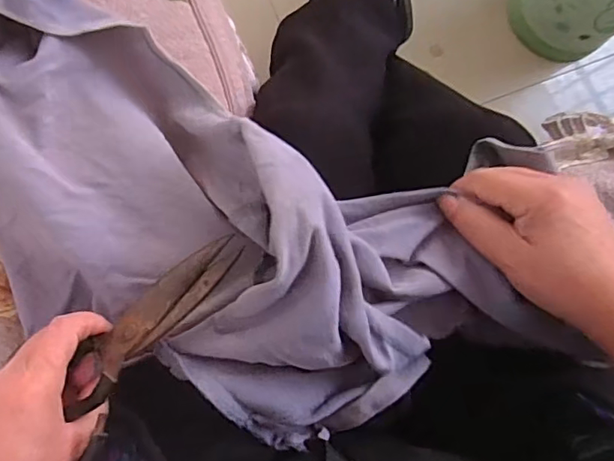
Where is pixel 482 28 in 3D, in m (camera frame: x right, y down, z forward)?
(0.387, -0.463, 1.299)

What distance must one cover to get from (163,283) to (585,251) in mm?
222

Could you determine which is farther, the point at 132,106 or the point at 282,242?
the point at 132,106

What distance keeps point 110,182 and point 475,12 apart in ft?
3.825

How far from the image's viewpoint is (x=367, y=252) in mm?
314

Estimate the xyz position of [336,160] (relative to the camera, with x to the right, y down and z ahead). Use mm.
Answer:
(19, -53, 411)

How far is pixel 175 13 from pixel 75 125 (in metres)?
0.145

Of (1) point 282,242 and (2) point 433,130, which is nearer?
(1) point 282,242

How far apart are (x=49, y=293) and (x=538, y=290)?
0.306m

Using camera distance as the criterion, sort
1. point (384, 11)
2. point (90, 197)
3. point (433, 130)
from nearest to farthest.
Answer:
point (90, 197) → point (433, 130) → point (384, 11)

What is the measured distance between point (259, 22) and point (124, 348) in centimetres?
63.0

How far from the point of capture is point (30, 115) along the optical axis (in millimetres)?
343

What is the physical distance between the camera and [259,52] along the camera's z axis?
76.1 cm

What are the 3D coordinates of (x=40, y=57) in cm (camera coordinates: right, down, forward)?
(-18.9, -12.2, 34.9)

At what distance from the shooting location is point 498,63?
1300mm

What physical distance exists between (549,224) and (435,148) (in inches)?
6.67

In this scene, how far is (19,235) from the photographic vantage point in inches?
13.76

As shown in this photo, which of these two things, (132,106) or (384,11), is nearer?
(132,106)

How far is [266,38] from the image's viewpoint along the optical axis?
0.787 m

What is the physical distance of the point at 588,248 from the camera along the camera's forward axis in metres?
0.301

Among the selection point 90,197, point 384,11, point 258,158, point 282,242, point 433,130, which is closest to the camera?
point 282,242

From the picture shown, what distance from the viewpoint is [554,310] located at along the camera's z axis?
0.317 metres

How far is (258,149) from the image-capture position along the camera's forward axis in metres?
0.315
